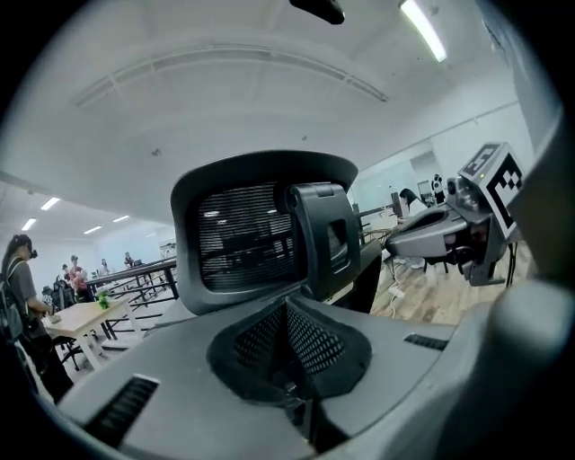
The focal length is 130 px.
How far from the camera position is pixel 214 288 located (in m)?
0.168

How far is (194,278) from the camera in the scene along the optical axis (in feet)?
0.530

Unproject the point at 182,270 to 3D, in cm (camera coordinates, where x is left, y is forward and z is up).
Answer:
(15.0, 16.2, -5.9)

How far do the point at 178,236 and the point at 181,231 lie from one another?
14 mm

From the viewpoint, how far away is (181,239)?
0.156 m

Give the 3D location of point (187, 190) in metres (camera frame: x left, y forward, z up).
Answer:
(0.108, 0.124, 0.043)

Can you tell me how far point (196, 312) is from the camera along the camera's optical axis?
15.6cm

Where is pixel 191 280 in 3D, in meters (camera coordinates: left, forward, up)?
(0.133, 0.160, -0.071)

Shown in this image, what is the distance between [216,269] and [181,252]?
55mm

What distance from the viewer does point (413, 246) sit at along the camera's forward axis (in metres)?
0.122

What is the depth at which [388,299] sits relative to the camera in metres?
1.169

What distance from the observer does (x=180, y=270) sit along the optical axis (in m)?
0.164

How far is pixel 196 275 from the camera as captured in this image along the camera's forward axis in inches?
6.42

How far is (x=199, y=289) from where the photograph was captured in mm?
160
